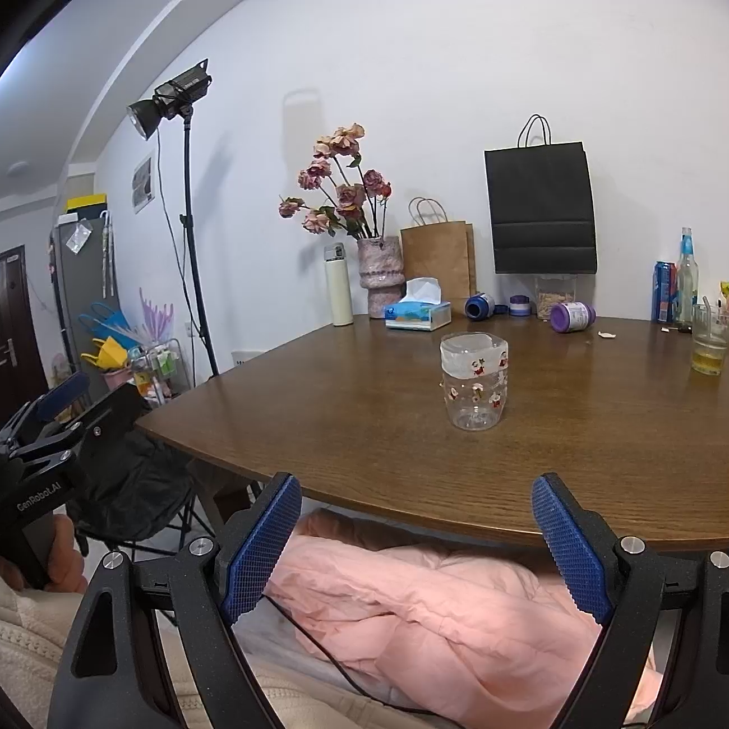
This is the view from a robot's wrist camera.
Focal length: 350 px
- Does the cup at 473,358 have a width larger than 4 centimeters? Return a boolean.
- True
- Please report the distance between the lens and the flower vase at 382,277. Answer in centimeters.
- 93.8 centimeters.
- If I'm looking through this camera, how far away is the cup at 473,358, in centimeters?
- 32.5 centimeters.
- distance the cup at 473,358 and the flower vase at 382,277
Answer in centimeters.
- 68.5 centimeters.
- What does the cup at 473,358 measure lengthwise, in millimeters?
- 105 millimeters.
